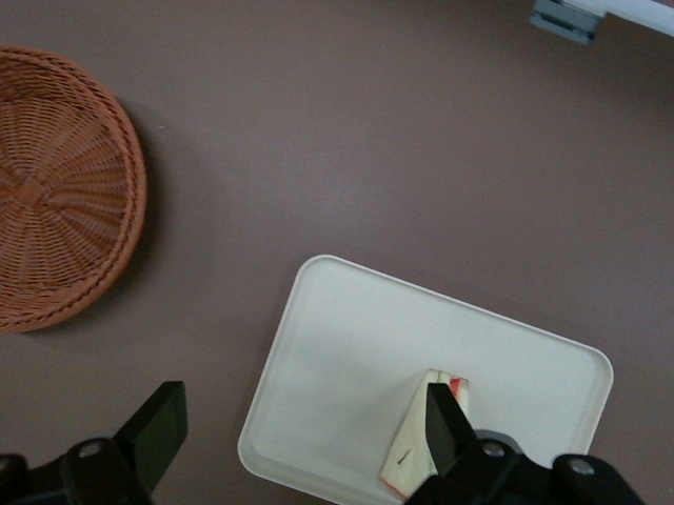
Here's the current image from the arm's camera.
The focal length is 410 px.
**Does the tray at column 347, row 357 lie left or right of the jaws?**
Right.

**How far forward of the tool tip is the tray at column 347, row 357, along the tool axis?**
29.1 cm.

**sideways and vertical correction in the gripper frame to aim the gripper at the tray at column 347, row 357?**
2.2 cm right, 11.1 cm down.

